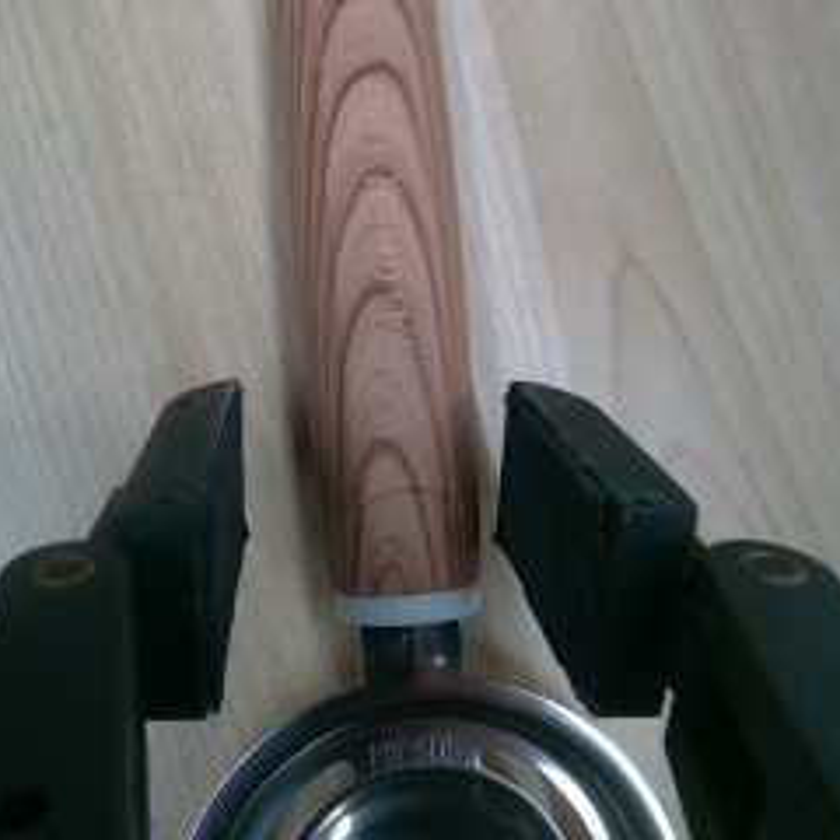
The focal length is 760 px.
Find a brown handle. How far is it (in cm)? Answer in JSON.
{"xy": [365, 92], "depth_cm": 9.9}
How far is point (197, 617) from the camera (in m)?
0.070
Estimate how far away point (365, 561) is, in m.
0.089
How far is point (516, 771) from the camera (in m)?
0.085
